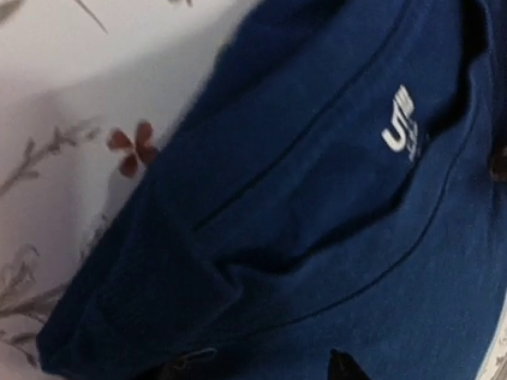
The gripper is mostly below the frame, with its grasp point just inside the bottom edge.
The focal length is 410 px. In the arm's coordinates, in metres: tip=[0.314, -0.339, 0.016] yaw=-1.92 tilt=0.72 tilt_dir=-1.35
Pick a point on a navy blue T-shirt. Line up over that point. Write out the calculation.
Navy blue T-shirt: pixel (320, 211)
Where the gripper would land: (221, 350)
Gap right in the image ≈ 0.033 m
Gap up in the image ≈ 0.037 m
Image right, in the arm's axes = (cos(yaw), sin(yaw)) = (cos(-1.92), sin(-1.92)) = (-0.342, -0.940)
Image up, in the arm's axes = (-sin(yaw), cos(yaw)) = (0.940, -0.342)
Move = gap right × image right + gap up × image up = 0.033 × (-0.342, -0.940) + 0.037 × (0.940, -0.342) = (0.023, -0.044) m
Target = tip + move = (0.314, -0.339) + (0.023, -0.044) = (0.337, -0.383) m
Distance to move = √(0.023² + (-0.044)²) = 0.050 m
Lined up before moving (within 0.02 m)? 0.050 ≥ 0.02, so no
